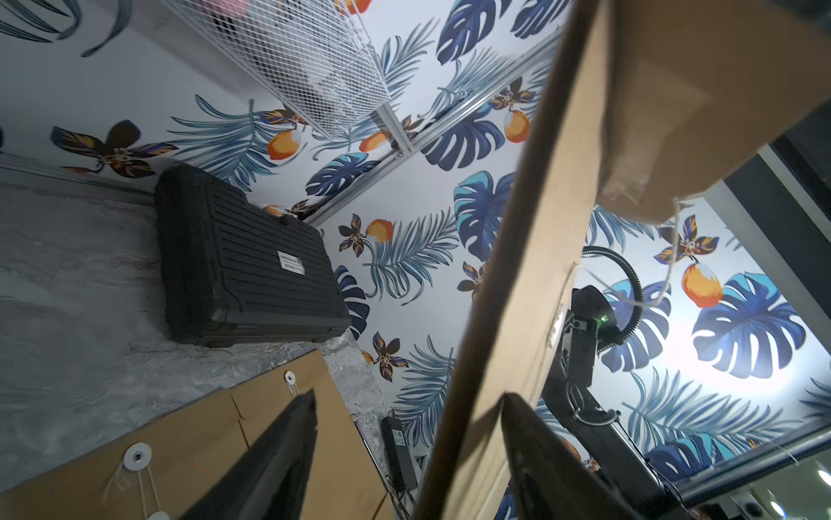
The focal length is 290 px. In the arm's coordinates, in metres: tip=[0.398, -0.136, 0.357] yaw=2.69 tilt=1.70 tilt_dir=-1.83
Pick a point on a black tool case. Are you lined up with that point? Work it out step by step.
Black tool case: pixel (252, 287)
Where the gripper would land if lowered vertically: below the picture
Gap right in the picture ≈ -0.060 m
Gap up in the picture ≈ 0.353 m
Picture right, in the arm's axes = (cos(yaw), sin(yaw)) = (cos(2.69), sin(2.69)) = (-0.900, 0.436)
Picture up, in the arm's axes = (-sin(yaw), cos(yaw)) = (-0.436, -0.900)
Move = gap right * picture right + gap up * picture up = -0.060 * (-0.900, 0.436) + 0.353 * (-0.436, -0.900) = (-0.100, -0.344) m
Goal = tip + move = (0.398, -0.136) + (-0.100, -0.344) = (0.298, -0.480) m
Distance to move = sqrt((-0.100)^2 + (-0.344)^2) = 0.358 m
Lined up (within 0.02 m)? 0.358 >= 0.02, so no
